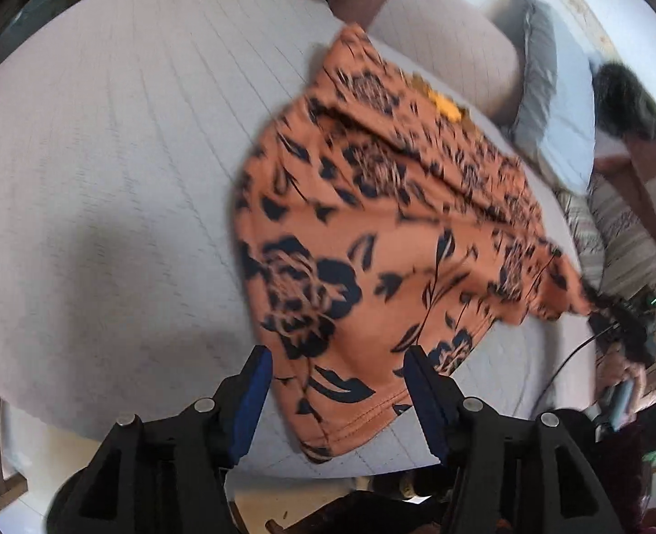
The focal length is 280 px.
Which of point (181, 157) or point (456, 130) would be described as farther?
point (456, 130)

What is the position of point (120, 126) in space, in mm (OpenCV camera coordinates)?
(-150, -102, 141)

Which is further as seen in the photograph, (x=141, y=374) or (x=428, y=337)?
(x=428, y=337)

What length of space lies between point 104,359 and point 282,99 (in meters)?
0.239

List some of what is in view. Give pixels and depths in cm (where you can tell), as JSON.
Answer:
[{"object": "orange floral garment", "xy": [382, 240]}, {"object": "stitched hem", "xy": [360, 426], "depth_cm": 15.0}, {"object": "quilted bed", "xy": [110, 172], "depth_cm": 13.0}]

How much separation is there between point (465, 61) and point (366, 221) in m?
0.586

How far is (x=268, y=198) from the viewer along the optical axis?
6.78 inches

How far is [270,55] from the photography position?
0.772 ft

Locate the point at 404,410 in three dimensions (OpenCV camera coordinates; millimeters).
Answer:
(52, 98, 168)

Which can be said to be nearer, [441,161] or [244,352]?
[244,352]

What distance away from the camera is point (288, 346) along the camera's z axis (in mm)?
149

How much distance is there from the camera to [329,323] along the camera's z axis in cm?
15.4

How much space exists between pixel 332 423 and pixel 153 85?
0.286m

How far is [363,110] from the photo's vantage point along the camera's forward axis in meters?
0.244

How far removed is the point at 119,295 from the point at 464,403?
0.159 m

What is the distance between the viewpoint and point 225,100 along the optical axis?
0.618ft

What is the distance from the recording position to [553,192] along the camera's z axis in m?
0.587

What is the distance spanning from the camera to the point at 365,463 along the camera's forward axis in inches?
6.05
